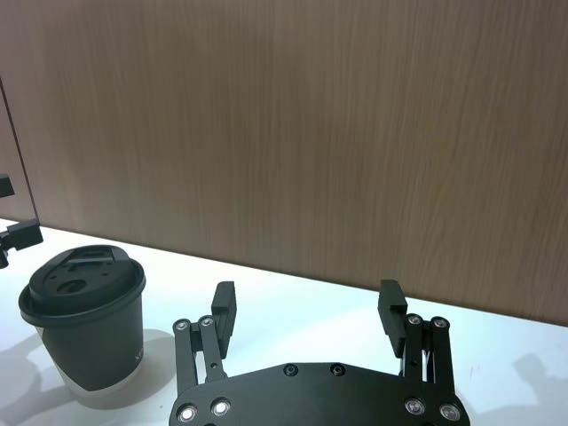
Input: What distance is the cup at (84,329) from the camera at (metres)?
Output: I'd estimate 0.25m.
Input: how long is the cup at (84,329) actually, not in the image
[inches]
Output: I'd put the cup at (84,329) at 5in.
